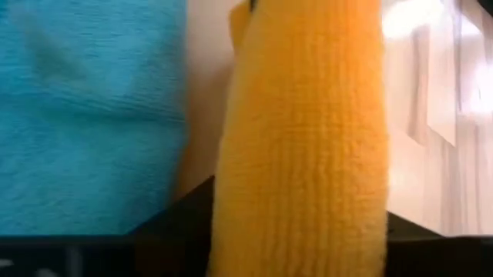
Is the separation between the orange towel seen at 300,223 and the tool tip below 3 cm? no
